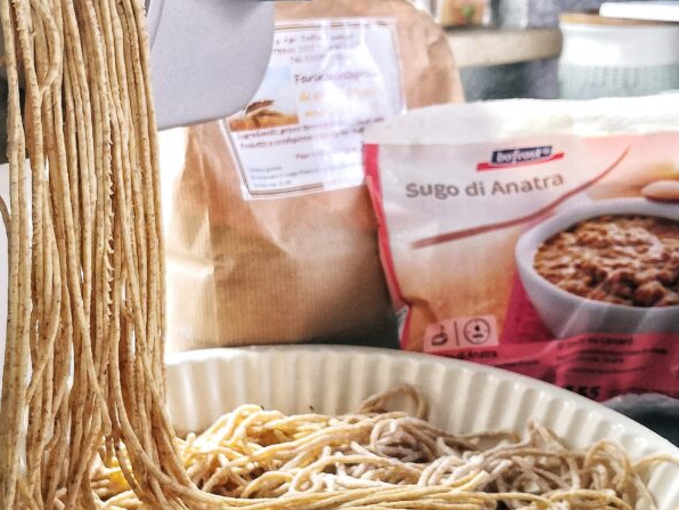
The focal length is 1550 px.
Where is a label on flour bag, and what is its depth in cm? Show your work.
Location: (317, 106)
Opposite edges: (247, 197), (383, 19)
Span in the image = √((383 - 247)² + (197 - 19)²) = 224 px
True span ≈ 11.6 cm
Distance = focal length × true span / span in the image = 1550 × 11.6 / 224 = 80.3 cm
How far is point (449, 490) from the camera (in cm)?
66.7
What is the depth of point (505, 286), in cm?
76.4
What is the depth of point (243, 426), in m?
0.718
